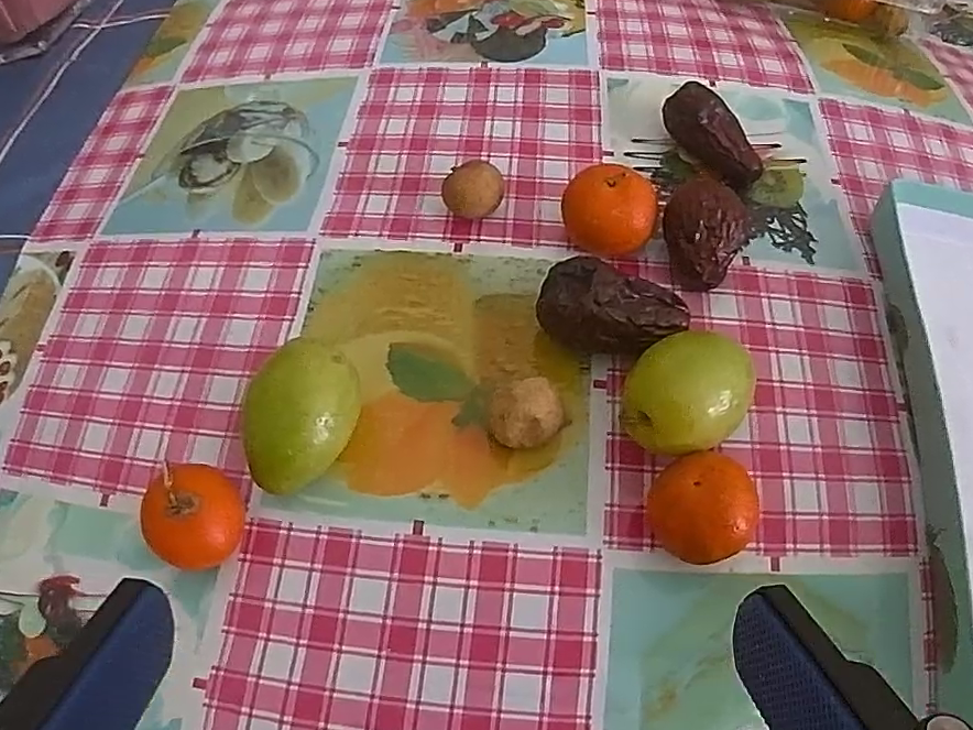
the small brown fruit at <524, 413> depth: 21.7 cm
the small brown fruit at <524, 413> width across: 2.5 cm
the green fruit at <689, 389> distance from lens: 20.1 cm
